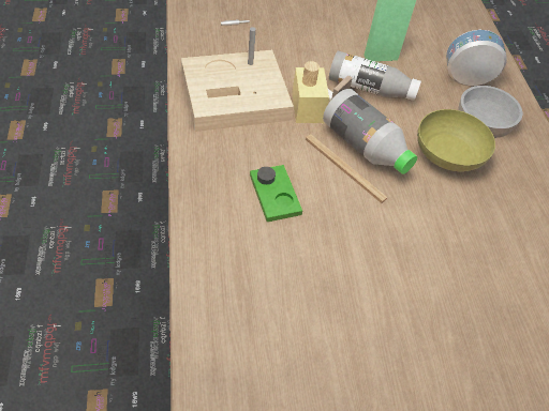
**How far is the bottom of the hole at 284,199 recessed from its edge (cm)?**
0.6 centimeters.

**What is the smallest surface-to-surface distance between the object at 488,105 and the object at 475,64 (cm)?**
2.0 centimeters.

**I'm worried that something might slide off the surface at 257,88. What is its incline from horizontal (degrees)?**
1 deg.

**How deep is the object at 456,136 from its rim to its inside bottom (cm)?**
3.0 centimeters.

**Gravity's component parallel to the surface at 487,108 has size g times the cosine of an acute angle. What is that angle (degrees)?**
90 deg.

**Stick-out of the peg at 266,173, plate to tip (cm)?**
0.9 centimeters.

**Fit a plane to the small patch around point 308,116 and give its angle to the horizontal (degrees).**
90 deg.

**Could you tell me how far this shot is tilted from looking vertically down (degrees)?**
38 deg.

